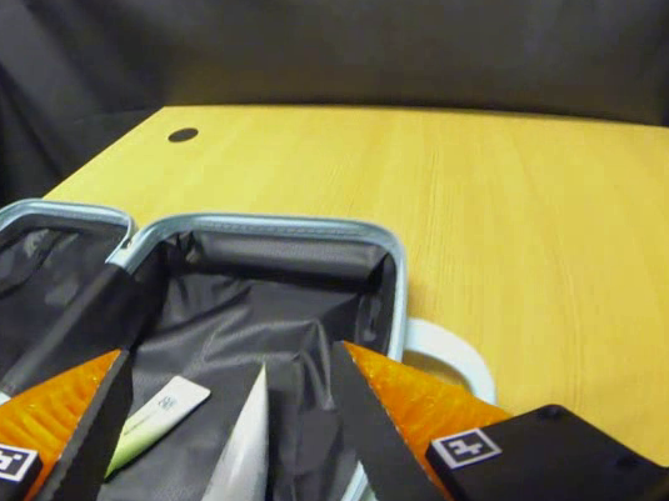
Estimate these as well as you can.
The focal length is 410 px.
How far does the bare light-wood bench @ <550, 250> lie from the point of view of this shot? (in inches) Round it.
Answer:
approximately 16in
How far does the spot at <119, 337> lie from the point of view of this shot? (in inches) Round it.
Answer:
approximately 12in
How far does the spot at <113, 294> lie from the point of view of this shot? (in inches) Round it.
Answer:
approximately 12in
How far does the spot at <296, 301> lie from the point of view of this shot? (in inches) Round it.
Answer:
approximately 14in
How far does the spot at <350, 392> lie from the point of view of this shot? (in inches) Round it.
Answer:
approximately 5in
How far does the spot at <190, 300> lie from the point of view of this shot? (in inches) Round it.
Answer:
approximately 14in
